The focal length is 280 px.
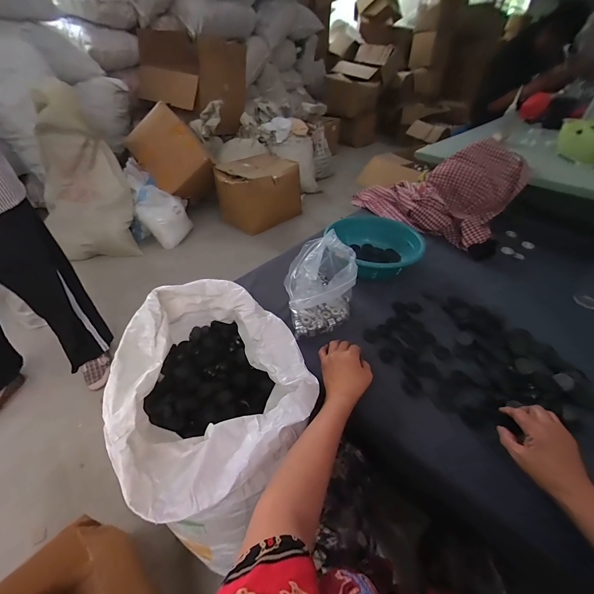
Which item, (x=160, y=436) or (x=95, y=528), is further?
(x=95, y=528)

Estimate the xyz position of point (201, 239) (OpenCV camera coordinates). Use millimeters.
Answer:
(-627, -381, 1862)

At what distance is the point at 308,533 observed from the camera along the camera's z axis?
0.291m

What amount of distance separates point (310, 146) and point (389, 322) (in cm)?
214.6

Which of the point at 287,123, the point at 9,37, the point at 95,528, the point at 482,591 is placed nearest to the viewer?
the point at 482,591

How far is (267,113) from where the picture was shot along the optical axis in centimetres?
239.8

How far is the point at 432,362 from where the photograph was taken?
0.558m

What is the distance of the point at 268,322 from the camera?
536 millimetres

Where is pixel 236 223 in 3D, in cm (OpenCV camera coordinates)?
(-42.5, -51.5, 198.7)

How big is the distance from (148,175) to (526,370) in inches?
85.32

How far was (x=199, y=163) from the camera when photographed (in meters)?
1.766

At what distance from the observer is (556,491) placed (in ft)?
1.161

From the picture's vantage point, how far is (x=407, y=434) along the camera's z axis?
1.548 ft

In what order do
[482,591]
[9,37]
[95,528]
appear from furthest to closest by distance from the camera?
[9,37] > [95,528] > [482,591]

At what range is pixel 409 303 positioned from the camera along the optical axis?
69.1 centimetres

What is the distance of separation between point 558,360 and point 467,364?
0.650ft

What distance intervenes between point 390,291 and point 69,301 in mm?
1017

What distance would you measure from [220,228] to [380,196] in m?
1.270

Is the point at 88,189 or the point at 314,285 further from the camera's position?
the point at 88,189

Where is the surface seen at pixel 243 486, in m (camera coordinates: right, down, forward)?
(-0.078, 0.277, 0.412)

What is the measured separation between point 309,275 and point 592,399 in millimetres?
555

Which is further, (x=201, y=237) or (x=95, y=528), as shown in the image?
(x=201, y=237)

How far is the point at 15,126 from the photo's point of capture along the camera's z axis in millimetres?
1567
